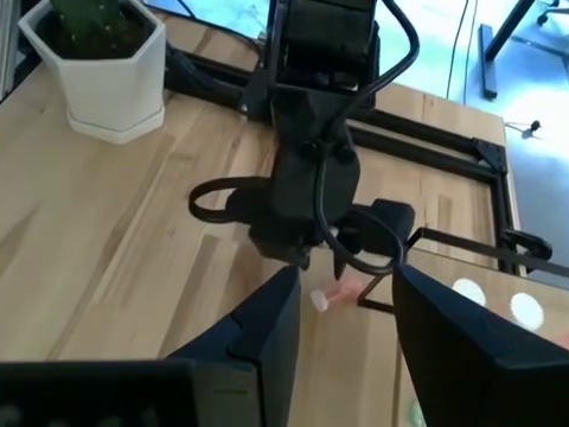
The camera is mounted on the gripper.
depth at the surface at (245, 85): 62.1cm
nearer item, the surface at (445, 39) vs the surface at (472, 187): the surface at (472, 187)
camera range to the surface at (520, 18): 226.0cm
the surface at (338, 345) depth from viewpoint: 44.2cm
the surface at (381, 324) depth (from camera): 46.3cm
spatial distance the surface at (245, 85) to the surface at (522, 81): 247.5cm
distance from camera to the surface at (522, 81): 237.6cm
distance between the surface at (381, 324) and the surface at (472, 187): 29.9cm
